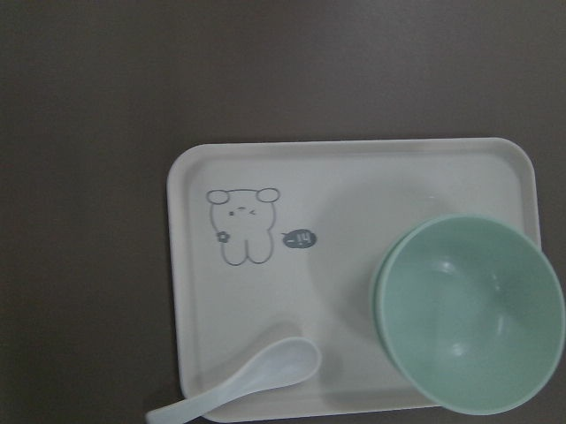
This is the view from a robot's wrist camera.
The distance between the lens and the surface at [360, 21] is 14.3 inches.
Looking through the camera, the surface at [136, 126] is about 13.5 inches away.
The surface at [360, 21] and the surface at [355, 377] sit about 12.1 inches from each other.
